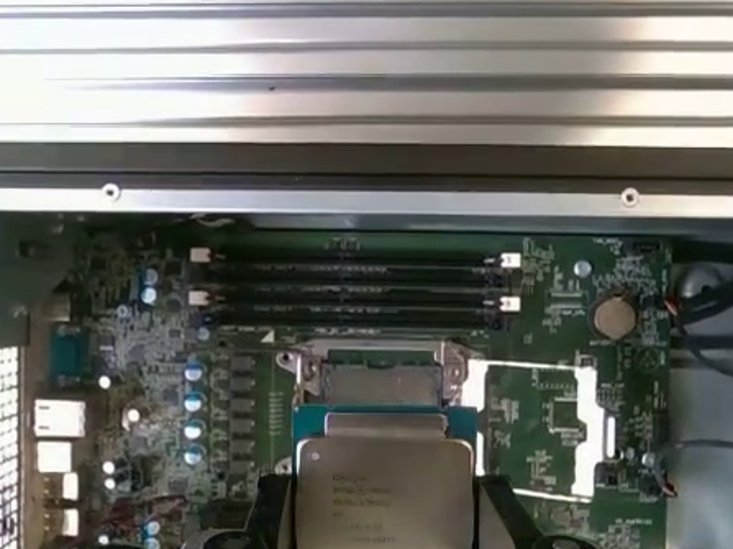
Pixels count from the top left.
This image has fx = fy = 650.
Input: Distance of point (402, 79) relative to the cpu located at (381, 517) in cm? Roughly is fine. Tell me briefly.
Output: About 25 cm, straight-line.
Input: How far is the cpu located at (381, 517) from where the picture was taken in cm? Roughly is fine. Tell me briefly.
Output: Roughly 16 cm.
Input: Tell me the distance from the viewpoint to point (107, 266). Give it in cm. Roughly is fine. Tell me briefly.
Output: Depth: 32 cm.
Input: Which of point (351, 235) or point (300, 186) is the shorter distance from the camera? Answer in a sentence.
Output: The nearer one is point (300, 186).
